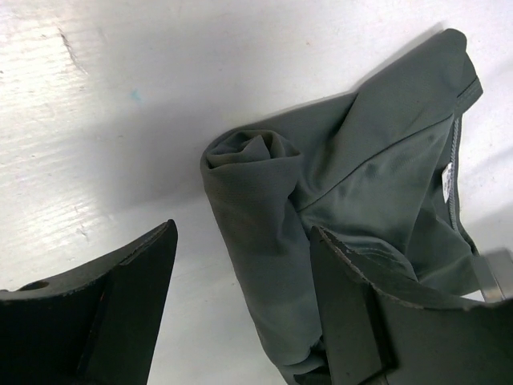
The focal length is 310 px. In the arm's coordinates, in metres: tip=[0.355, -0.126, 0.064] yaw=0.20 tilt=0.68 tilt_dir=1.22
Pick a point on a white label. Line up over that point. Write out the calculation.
White label: pixel (447, 172)
Where the gripper would land: (223, 209)
Error right in the picture ~ 0.210 m
Error up in the picture ~ -0.003 m
Picture right, in the arm's axes = (cos(yaw), sin(yaw)) = (cos(0.20), sin(0.20)) = (0.980, 0.199)
Picture up, in the arm's axes = (-sin(yaw), cos(yaw)) = (-0.199, 0.980)
Move = error right * picture right + error up * picture up = 0.210 * (0.980, 0.199) + (-0.003) * (-0.199, 0.980) = (0.206, 0.039) m
Target = tip + move = (0.355, -0.126) + (0.206, 0.039) = (0.561, -0.087) m
Length of the move = sqrt(0.206**2 + 0.039**2) = 0.210 m
Lined up already (within 0.02 m)? 0.210 >= 0.02, so no
